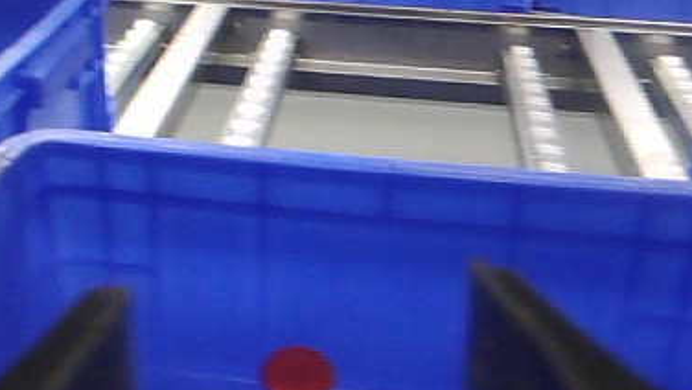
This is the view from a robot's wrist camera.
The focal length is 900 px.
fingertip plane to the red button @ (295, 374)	28.2 centimeters
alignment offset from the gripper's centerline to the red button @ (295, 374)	0.5 centimeters to the right, then 22.3 centimeters down
